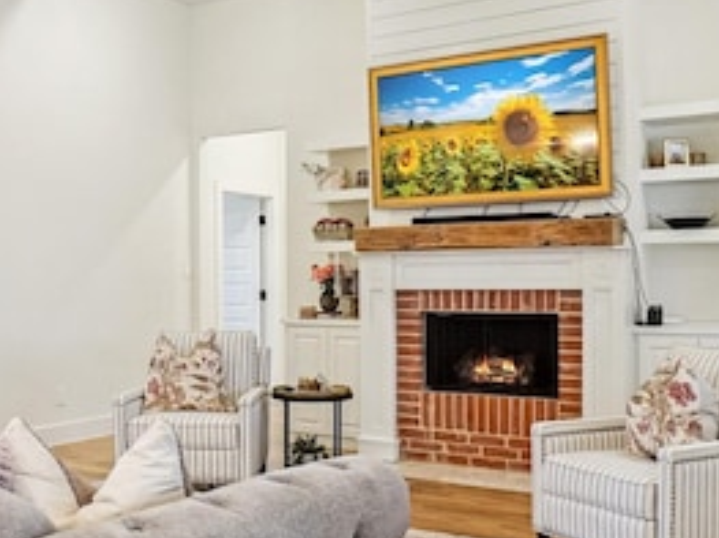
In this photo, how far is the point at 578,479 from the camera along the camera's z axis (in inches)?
147

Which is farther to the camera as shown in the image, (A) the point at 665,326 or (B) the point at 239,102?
(B) the point at 239,102

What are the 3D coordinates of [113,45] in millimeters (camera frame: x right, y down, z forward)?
(-1902, -1723, 6875)

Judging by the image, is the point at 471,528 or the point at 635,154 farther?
the point at 635,154

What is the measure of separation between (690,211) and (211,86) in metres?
3.86

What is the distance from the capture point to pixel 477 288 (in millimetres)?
5742

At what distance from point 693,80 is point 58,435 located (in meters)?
4.76

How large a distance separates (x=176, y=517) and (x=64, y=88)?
5573mm

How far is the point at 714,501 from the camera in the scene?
3491 mm

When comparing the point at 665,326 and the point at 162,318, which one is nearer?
the point at 665,326

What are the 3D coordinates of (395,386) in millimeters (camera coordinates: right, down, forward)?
(209, 761, 5972)

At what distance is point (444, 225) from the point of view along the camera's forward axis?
5.76 meters

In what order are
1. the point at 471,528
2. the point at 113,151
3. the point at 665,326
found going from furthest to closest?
1. the point at 113,151
2. the point at 665,326
3. the point at 471,528

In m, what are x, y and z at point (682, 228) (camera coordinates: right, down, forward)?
(1.84, -0.24, 5.58)

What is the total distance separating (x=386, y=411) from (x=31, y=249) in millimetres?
2684

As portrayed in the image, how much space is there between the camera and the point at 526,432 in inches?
220

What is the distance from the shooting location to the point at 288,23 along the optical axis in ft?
23.5

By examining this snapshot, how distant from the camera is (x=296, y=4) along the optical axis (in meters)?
7.13

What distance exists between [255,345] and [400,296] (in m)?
1.23

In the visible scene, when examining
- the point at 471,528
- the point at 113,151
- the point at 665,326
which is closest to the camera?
the point at 471,528

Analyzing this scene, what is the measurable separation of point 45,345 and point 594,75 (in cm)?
398

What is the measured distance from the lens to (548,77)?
554 centimetres

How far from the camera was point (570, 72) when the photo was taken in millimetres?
5486
